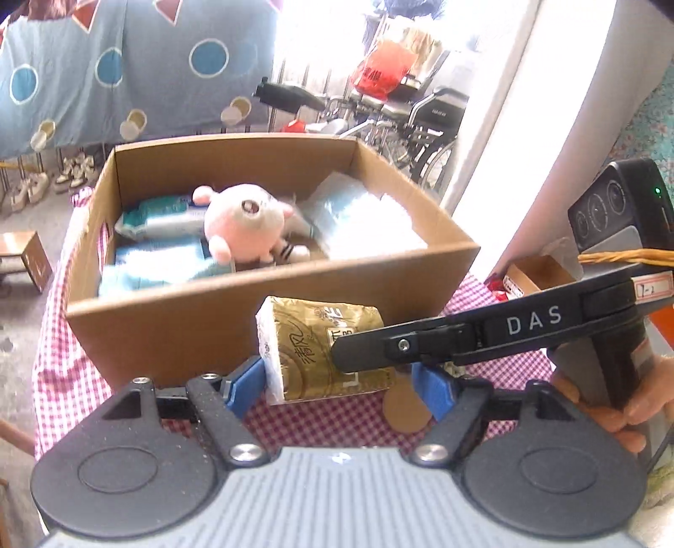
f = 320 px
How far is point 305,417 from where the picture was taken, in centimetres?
about 26.4 centimetres

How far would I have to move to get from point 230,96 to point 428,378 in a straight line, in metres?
about 1.806 metres

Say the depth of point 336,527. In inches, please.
about 1.5 inches

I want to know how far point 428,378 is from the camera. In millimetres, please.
about 111 millimetres

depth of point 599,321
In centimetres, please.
about 7.4 centimetres

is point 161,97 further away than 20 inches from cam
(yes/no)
yes

